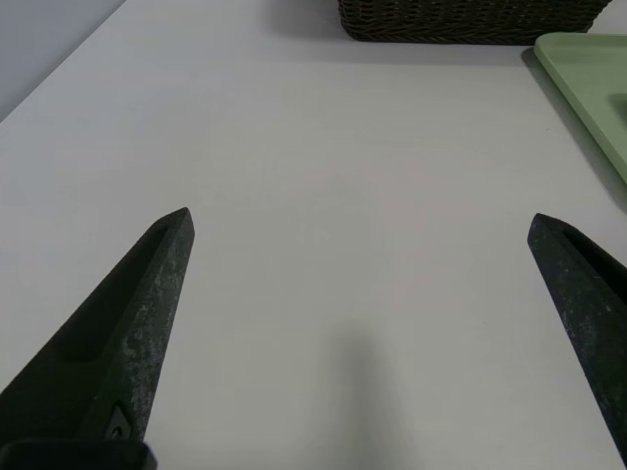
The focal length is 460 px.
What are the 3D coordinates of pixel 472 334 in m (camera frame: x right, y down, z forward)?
(0.071, 0.044, 0.198)

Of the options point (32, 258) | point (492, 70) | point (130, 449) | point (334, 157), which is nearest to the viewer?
point (130, 449)

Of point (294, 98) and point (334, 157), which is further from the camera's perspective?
point (294, 98)

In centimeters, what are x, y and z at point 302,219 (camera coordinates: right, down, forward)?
(-0.6, -0.9, 25.3)

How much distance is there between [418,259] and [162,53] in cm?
31.6

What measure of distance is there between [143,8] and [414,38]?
29.9 centimetres

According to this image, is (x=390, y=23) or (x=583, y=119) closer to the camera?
(x=583, y=119)

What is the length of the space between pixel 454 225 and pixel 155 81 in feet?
0.88

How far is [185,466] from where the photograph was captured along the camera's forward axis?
16.2 cm

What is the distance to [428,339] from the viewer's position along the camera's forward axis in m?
0.20

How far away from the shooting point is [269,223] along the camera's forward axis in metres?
0.25

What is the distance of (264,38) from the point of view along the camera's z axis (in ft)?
1.43

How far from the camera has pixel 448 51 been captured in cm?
41.1

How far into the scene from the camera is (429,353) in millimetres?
192

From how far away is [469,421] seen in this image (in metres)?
0.17

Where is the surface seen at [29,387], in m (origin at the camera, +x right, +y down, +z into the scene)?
(-0.043, 0.023, 0.070)

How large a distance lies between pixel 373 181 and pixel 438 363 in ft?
0.41

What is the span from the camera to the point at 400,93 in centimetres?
35.5

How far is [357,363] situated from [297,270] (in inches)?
2.27

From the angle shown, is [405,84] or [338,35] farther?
[338,35]

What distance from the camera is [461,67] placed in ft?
1.28

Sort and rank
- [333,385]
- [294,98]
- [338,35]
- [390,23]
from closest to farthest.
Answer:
[333,385]
[294,98]
[390,23]
[338,35]

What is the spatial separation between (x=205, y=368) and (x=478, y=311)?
0.408ft
